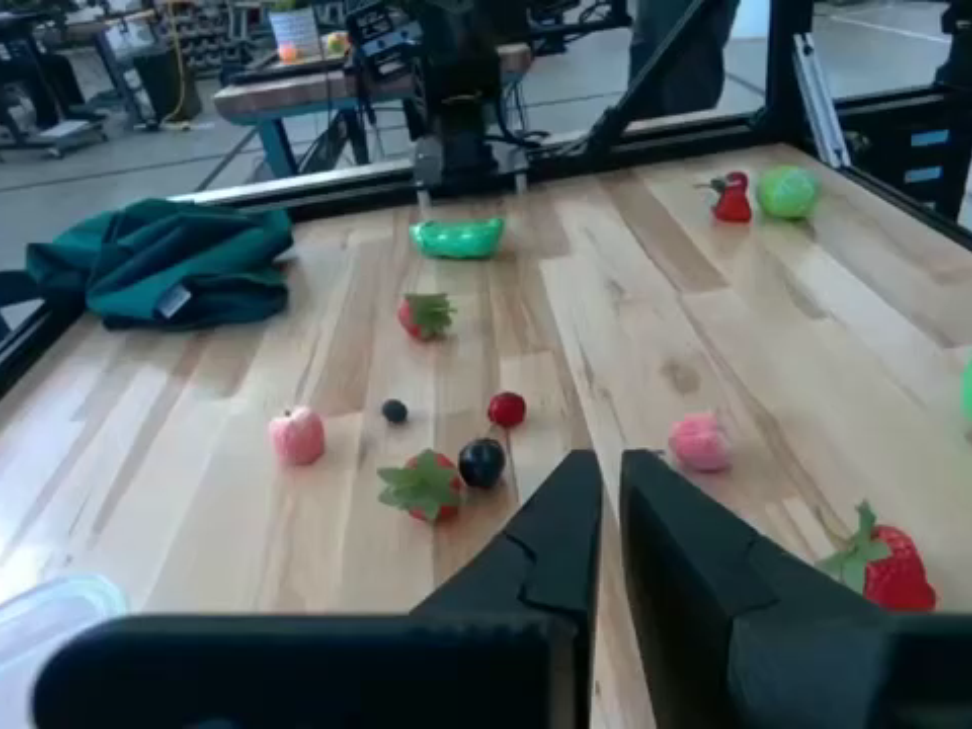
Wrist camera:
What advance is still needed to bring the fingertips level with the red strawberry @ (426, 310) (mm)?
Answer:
~366mm
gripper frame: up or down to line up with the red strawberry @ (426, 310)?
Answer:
down
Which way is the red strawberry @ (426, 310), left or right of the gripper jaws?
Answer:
left
